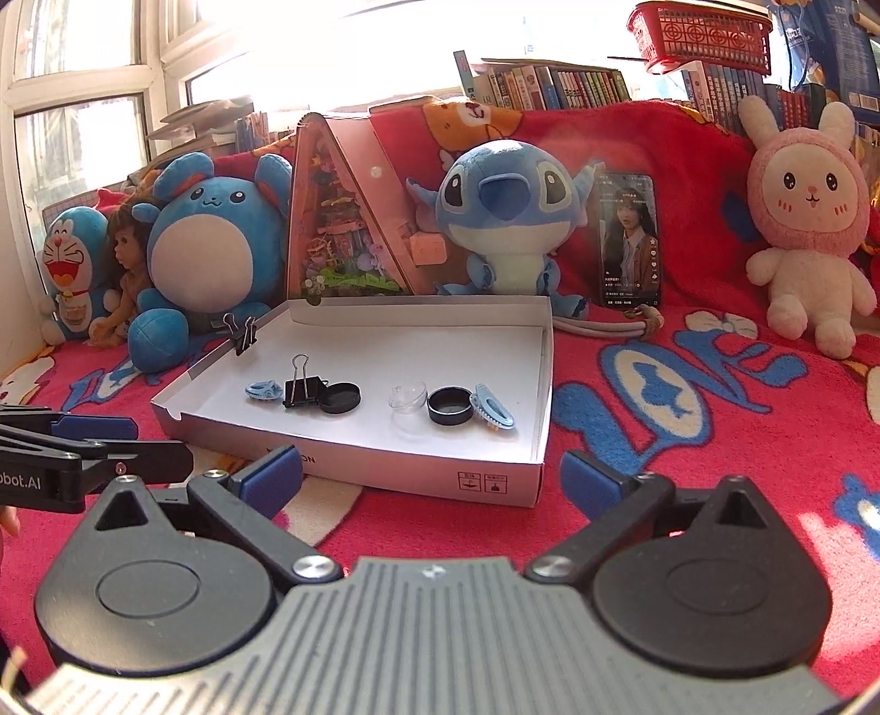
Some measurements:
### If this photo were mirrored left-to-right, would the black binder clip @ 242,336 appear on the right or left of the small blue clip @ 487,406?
Right.

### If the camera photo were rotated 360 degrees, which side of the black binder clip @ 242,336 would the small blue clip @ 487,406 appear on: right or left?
Right.

